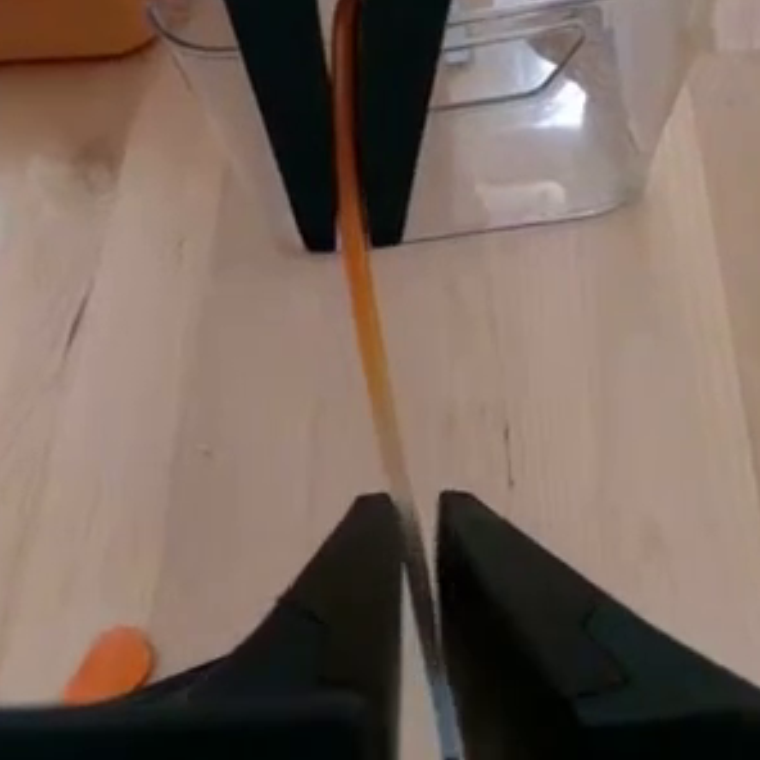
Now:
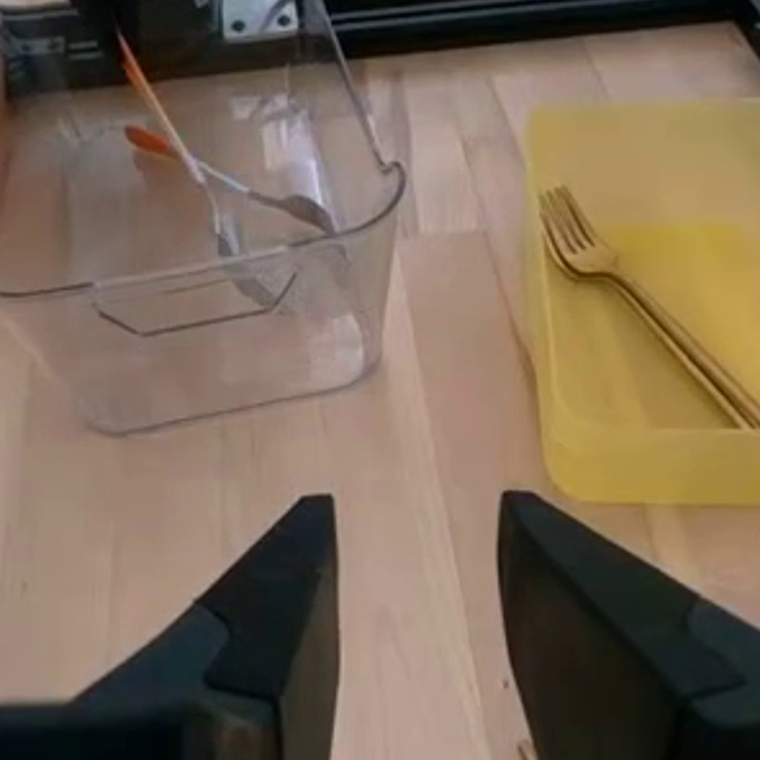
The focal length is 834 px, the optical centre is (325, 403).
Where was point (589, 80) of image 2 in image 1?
out of view
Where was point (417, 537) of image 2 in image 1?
[702, 439]
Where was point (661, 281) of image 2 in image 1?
out of view
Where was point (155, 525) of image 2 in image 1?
[363, 392]
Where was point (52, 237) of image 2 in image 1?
hidden
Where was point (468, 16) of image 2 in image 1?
out of view
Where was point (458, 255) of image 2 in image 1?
out of view
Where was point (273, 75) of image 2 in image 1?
out of view
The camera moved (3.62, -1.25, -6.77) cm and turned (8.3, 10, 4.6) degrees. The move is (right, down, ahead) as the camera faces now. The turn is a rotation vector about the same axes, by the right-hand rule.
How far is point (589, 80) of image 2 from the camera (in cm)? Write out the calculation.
Same point in image 1: out of view, so can't triangulate
Depth by eye ~ 50.6 cm
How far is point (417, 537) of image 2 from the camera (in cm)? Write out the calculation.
Same point in image 1: (702, 439)
Lens distortion: small
With the camera's turn undone = (702, 439) rotated by (-8.3, -10, -4.6) degrees = (548, 532)
Parallax in x = 548 - 417 = 131 px
Pixels from centre = 548 - 325 = 223 px
Depth = (focal length * move right - pixels from centre * move ahead) / parallax = (834 * 3.62 - 223 * (-6.77)) / 131 = (3019.08 - (-1509.71)) / 131 = 4528.79 / 131 = 34.6 cm
